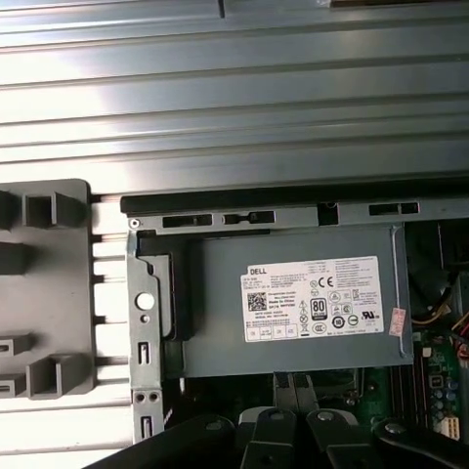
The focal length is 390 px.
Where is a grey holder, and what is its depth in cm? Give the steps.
Location: (28, 294)
Edges: (16, 182), (21, 396)
Size in the image = √((21 − 16)² + (396 − 182)²) = 214 px
Actual size ≈ 20.3 cm
Distance = focal length × actual size ÷ size in the image = 390 × 20.3 ÷ 214 = 37.0 cm
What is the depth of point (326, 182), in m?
0.378
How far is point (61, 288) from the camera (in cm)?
37.0
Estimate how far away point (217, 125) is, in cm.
38.3
